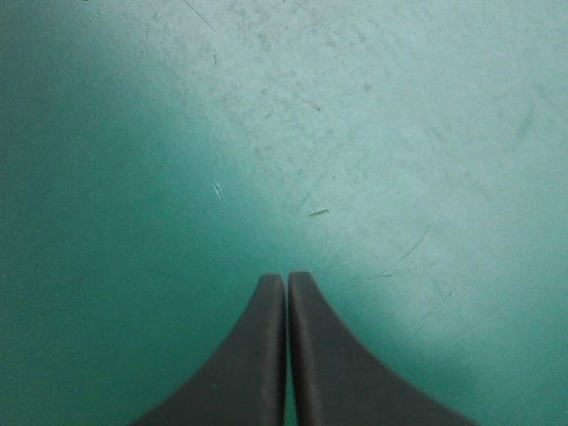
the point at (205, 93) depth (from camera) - 22.6 cm
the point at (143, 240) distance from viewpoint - 21.4 cm
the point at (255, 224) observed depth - 20.7 cm
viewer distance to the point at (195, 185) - 21.6 cm
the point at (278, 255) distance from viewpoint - 20.2 cm
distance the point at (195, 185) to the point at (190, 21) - 9.1 cm
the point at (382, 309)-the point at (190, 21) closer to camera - The point at (382, 309)
